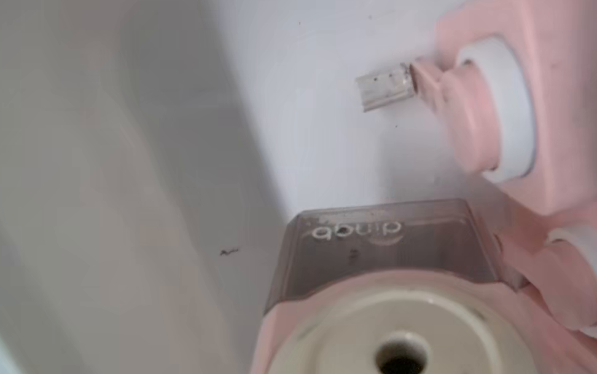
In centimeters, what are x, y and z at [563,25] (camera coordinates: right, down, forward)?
(5.9, -3.4, 8.4)

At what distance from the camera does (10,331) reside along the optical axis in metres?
0.10

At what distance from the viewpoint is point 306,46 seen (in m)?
0.15

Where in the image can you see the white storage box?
(17, 64)

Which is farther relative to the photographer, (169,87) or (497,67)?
(169,87)

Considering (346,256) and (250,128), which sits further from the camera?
(250,128)

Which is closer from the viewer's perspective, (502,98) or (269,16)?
(502,98)

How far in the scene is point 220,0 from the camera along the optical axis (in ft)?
0.50

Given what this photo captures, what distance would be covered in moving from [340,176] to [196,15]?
0.07 m

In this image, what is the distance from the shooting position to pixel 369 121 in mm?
160

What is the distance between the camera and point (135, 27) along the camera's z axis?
0.505 ft

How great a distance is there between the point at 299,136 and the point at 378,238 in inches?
3.02

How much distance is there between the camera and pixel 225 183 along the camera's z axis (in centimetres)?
16.6

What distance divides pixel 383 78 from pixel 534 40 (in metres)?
0.07

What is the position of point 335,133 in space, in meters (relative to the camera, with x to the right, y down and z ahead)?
(0.015, -0.019, 0.161)

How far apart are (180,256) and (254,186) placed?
38 mm

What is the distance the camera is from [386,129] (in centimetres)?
16.0

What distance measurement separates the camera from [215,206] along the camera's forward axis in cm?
16.8
